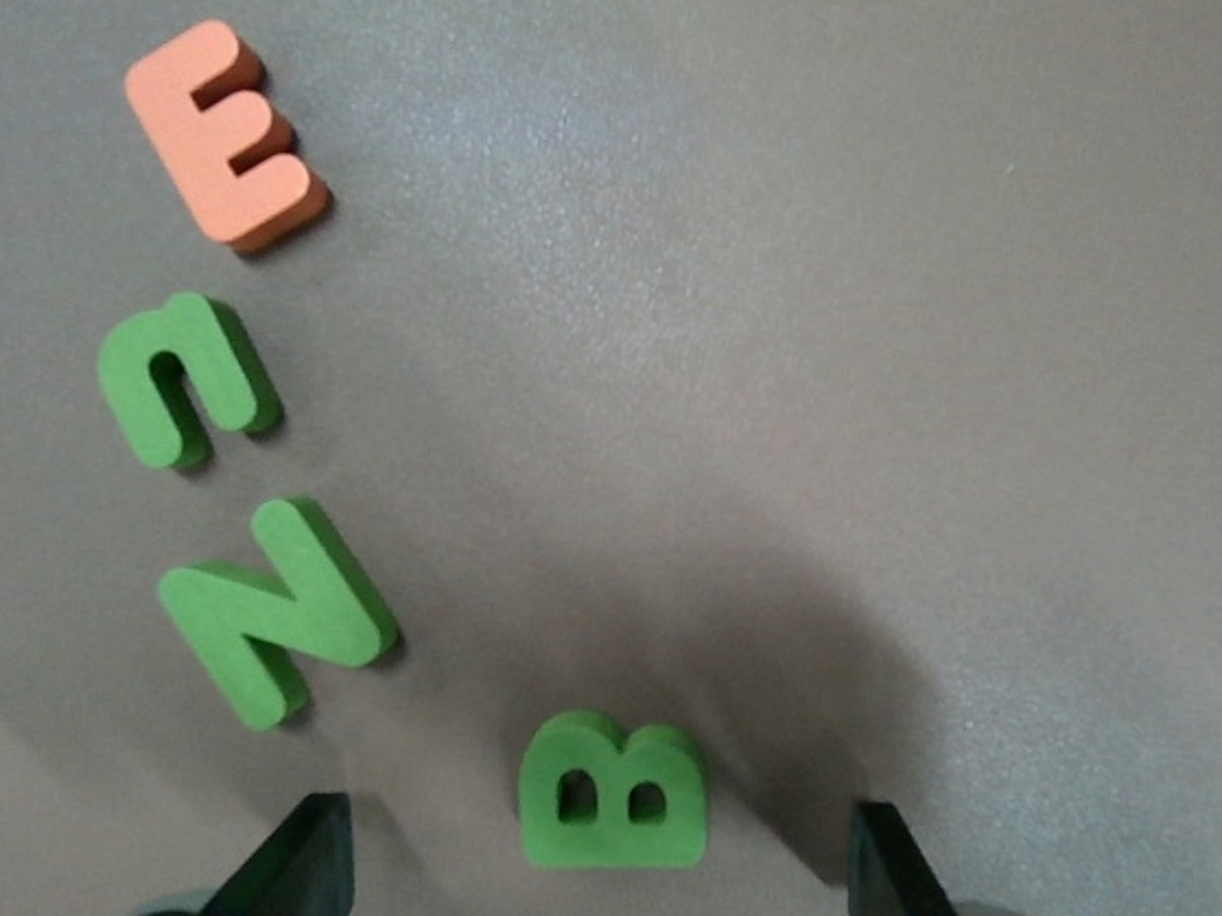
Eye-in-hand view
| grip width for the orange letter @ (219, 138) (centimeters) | 2.0 |
